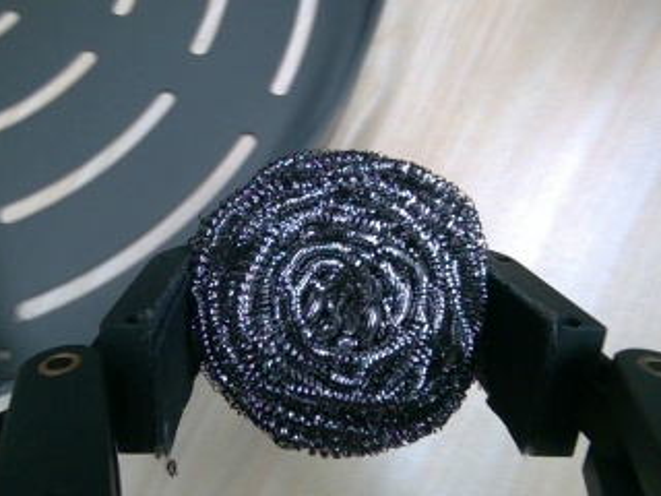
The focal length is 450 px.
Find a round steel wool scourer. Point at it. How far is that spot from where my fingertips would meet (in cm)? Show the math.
Where the fingertips would meet: at (327, 278), depth ≈ 11.4 cm
Round steel wool scourer: at (339, 251), depth ≈ 8.1 cm
Ahead = object depth − fingertip depth = 8.1 − 11.4 = -3.3 cm
Right of the fingertips ≈ -0.1 cm
Down from the fingertips ≈ -0.7 cm
Straight-line distance = √(ahead² + right² + down²) = √((-3.3)² + (-0.1)² + (-0.7)²) = 3.4 cm
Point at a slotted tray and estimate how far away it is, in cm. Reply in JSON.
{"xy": [114, 108], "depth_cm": 19.2}
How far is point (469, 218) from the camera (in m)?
0.084
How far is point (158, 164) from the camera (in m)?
0.188
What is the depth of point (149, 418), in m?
0.070
